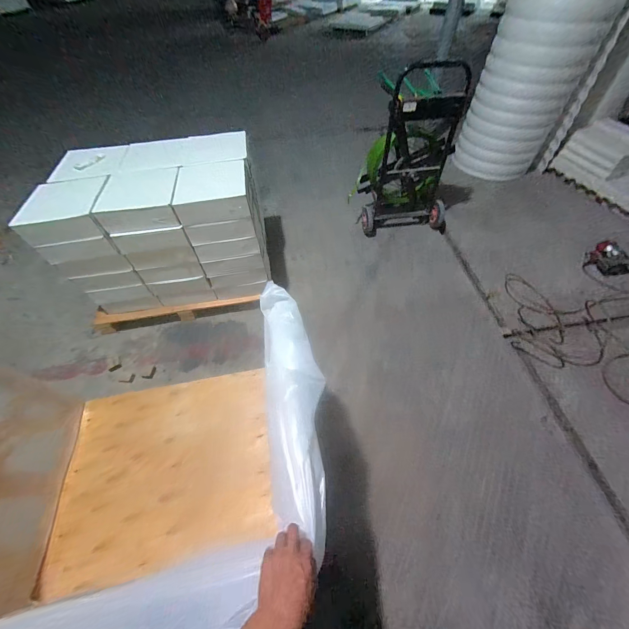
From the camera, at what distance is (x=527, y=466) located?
1339mm

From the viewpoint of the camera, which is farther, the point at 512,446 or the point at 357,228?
the point at 357,228

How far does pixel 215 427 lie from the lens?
1.31 metres

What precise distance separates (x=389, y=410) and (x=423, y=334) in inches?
21.70

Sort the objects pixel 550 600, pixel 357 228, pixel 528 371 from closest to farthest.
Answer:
pixel 550 600 < pixel 528 371 < pixel 357 228

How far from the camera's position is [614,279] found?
1.98 metres

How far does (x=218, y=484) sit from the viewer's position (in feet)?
3.94

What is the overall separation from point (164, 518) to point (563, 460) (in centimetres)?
181.8

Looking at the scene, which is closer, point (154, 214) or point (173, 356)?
point (154, 214)

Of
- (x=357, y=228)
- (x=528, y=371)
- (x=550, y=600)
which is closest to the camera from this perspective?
(x=550, y=600)

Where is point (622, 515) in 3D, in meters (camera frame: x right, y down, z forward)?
(1.343, 0.875, 1.233)

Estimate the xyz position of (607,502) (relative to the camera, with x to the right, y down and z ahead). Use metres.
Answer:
(1.286, 0.824, 1.242)

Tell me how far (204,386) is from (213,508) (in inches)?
20.40

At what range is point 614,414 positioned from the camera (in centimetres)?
148.6

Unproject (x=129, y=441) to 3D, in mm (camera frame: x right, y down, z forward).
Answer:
(-848, 584, 1298)

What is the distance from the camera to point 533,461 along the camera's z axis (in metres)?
1.35

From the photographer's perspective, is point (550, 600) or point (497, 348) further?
point (497, 348)

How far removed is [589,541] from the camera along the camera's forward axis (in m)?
1.19

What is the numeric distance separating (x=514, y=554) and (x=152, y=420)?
1686 mm

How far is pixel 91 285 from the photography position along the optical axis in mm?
1581

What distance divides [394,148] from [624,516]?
227.2cm

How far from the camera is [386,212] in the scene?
222.9 cm

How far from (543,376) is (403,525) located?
1104mm
